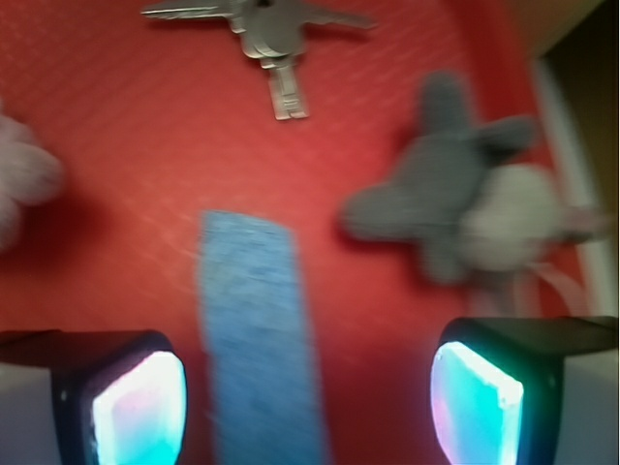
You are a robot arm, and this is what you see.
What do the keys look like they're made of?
They look like they're made of metal.
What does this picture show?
It shows a gripper's two lit-up fingertips above a red surface holding a blue strip, some keys and soft toys.
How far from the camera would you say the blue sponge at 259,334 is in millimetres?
80
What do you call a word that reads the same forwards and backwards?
A palindrome
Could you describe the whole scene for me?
A gripper with two glowing fingertips is held over a red surface with a raised edge. A long blue strip lies between the fingertips, with a bunch of keys beyond it and a grey soft toy off to the right. Part of something pale and fuzzy pokes in from the left.
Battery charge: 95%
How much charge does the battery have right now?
The battery is at 95%.
